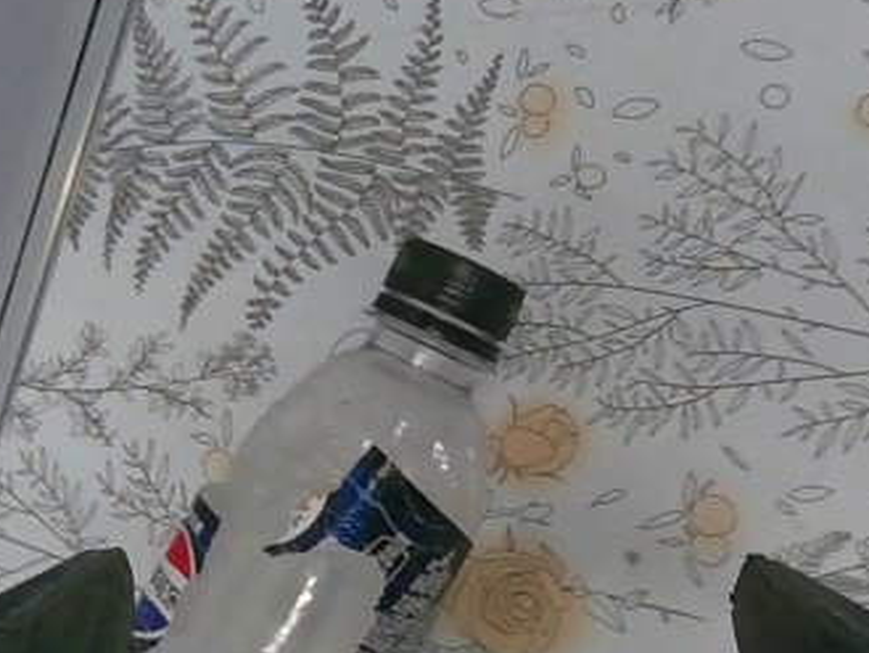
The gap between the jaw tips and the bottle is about 6.6 cm.
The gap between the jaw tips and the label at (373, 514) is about 5.9 cm.
